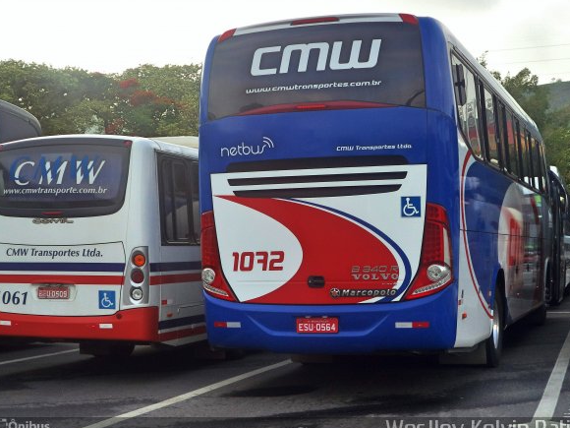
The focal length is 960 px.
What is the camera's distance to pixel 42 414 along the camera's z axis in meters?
8.28

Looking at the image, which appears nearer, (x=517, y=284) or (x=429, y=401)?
(x=429, y=401)

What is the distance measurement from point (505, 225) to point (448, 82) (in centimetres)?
327

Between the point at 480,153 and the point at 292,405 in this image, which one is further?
the point at 480,153

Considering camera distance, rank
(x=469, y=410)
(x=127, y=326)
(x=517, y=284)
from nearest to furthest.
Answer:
(x=469, y=410) < (x=127, y=326) < (x=517, y=284)

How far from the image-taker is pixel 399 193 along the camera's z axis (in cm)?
869

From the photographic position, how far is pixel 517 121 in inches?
552

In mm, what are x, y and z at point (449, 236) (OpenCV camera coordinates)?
(1490, 205, 8654)

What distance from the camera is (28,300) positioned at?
10.5 metres

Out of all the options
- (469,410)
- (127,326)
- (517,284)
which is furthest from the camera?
(517,284)

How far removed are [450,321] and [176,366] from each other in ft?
14.4

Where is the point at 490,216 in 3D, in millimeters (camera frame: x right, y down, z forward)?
(2256, 32, 10475)

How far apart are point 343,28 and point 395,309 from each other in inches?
108

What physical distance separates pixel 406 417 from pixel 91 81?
62101mm

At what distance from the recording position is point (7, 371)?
11403 millimetres

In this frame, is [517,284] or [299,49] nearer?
[299,49]

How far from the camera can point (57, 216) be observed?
10490 mm

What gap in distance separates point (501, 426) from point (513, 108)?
7.37 m

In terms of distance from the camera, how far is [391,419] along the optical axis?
770 cm

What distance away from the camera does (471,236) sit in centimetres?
932

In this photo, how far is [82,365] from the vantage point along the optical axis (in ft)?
39.3

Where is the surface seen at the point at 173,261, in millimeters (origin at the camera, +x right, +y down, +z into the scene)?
(-1259, 533, 10828)

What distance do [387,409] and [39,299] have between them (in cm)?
429
